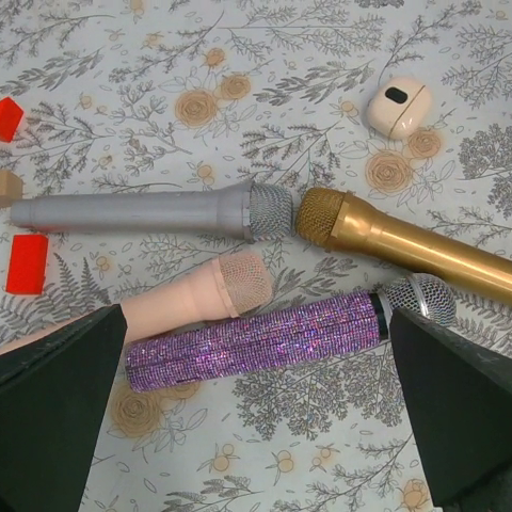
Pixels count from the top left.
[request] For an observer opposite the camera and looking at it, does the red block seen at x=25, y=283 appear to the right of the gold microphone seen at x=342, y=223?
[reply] yes
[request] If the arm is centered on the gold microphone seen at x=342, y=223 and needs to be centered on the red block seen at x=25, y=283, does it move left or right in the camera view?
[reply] left
